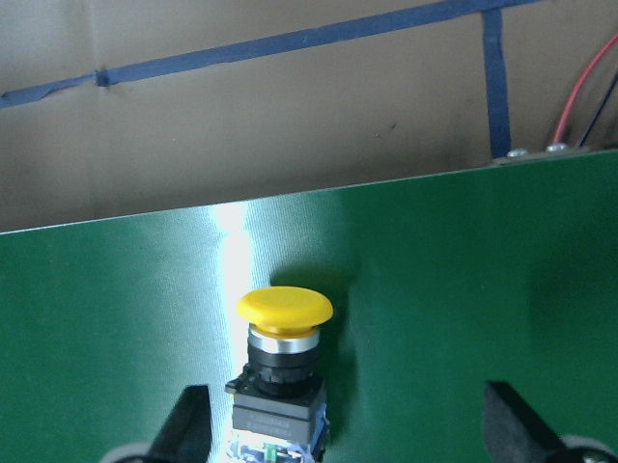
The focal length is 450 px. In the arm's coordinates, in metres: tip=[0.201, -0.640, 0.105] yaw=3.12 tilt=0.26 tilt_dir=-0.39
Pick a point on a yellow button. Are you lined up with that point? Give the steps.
Yellow button: pixel (282, 311)
Where the gripper would land: (358, 362)
Gap right in the picture ≈ -0.026 m
Gap up in the picture ≈ 0.026 m
Picture right, in the arm's axes = (cos(yaw), sin(yaw)) = (cos(3.12), sin(3.12)) = (-1.000, 0.022)
Picture up, in the arm's axes = (-sin(yaw), cos(yaw)) = (-0.022, -1.000)
Move = gap right · picture right + gap up · picture up = -0.026 · (-1.000, 0.022) + 0.026 · (-0.022, -1.000) = (0.025, -0.027) m
Target = tip + move = (0.201, -0.640) + (0.025, -0.027) = (0.226, -0.667) m
Length of the move = √(0.025² + (-0.027)²) = 0.037 m
Lined up (within 0.02 m)? 0.037 ≥ 0.02, so no
